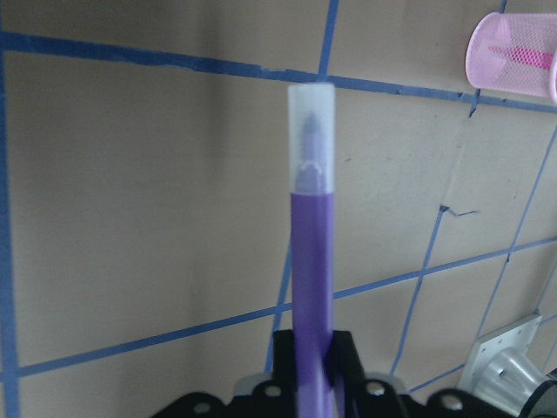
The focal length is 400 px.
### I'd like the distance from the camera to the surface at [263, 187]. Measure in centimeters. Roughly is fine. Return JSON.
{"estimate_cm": 38}

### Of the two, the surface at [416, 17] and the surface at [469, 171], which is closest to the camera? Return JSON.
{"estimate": "surface at [416, 17]"}

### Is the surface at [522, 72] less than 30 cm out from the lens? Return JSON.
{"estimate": false}

